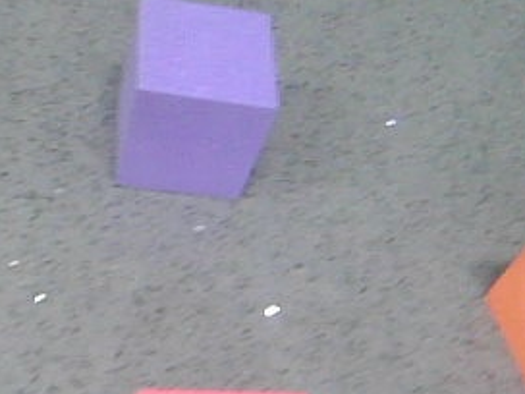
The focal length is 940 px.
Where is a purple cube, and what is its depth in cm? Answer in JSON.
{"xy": [199, 89], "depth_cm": 39.5}
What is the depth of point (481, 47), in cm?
54.6
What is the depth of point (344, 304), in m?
0.424
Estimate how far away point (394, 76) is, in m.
0.518
